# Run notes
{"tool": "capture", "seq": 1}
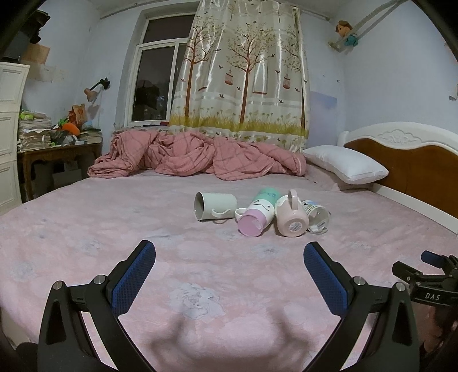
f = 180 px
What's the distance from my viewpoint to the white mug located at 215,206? 48.6 cm
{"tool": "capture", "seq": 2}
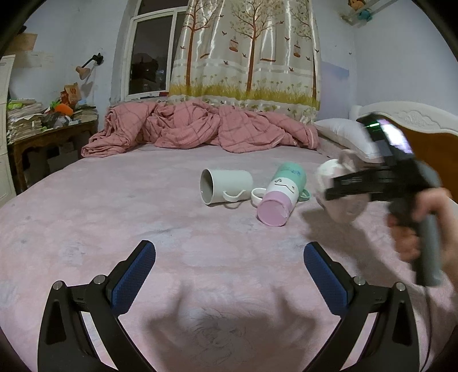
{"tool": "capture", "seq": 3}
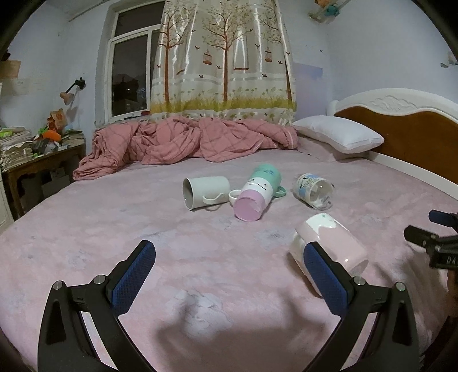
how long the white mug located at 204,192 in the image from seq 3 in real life 12.8 cm
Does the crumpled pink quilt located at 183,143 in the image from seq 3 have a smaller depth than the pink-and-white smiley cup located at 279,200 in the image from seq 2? nope
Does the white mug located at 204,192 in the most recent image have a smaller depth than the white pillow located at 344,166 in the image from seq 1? yep
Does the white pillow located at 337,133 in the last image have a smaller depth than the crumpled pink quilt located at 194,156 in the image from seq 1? yep
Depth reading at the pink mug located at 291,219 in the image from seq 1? 41.1 cm
